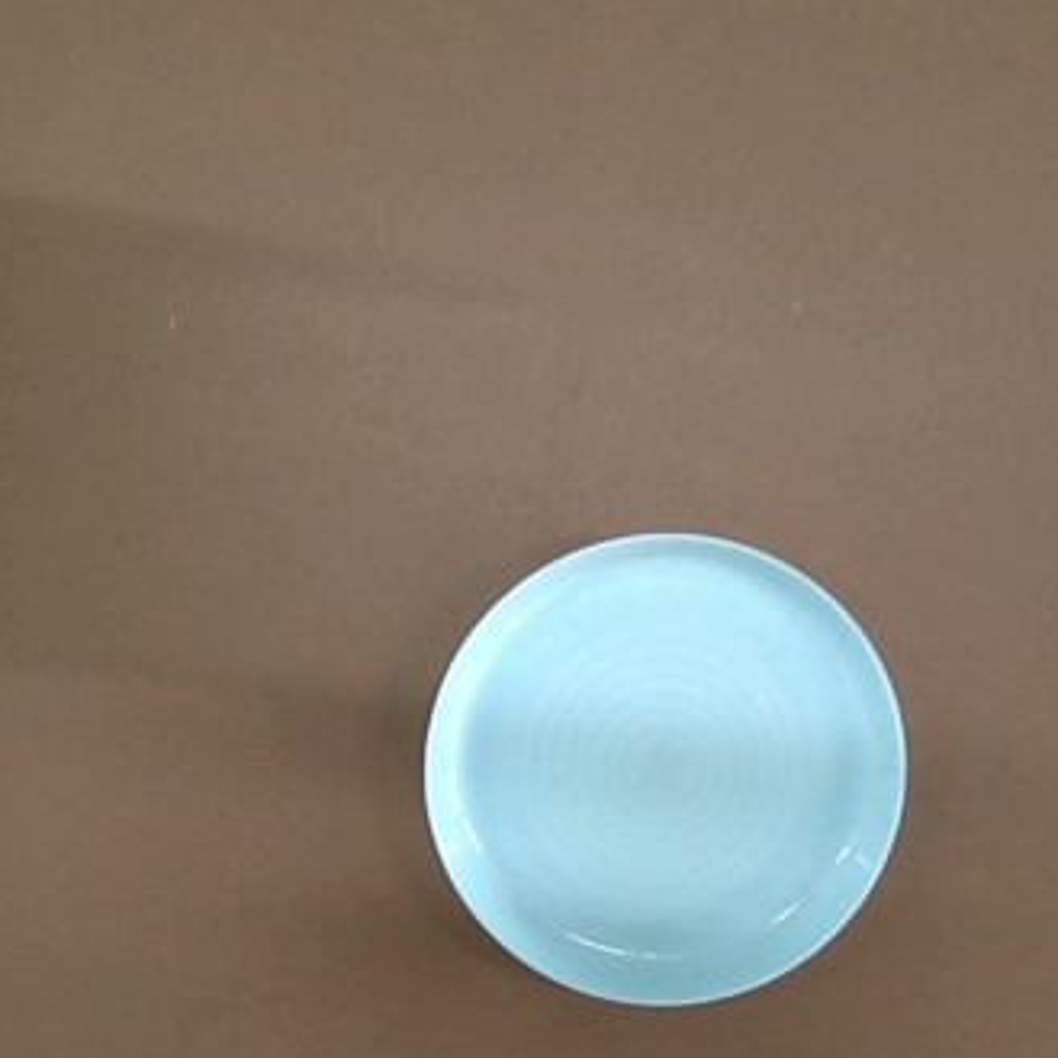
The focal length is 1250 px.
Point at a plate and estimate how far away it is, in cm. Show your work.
Pixel: (664, 744)
Edges: (426, 770), (905, 770)
Span in the image = 905 − 426 = 479 px
True span ≈ 18.4 cm
Depth = focal length × true span ÷ span in the image = 1250 × 18.4 ÷ 479 = 48.0 cm
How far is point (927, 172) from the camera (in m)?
0.458
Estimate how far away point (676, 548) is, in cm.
47.0
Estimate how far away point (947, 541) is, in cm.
48.0
